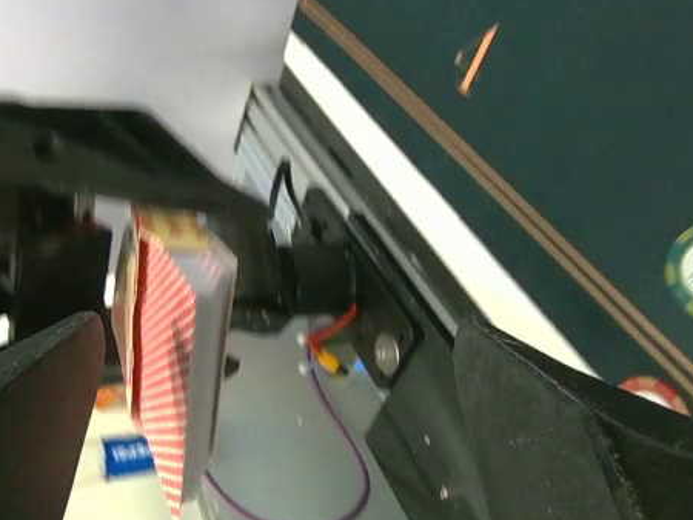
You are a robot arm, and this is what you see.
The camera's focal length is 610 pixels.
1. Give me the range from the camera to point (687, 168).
28.7 cm
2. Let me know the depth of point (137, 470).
79.4 cm
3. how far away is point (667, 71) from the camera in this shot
29.3 cm
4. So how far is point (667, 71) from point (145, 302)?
25.9 cm
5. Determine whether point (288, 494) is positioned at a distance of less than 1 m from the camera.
Yes
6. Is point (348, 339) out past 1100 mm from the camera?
No
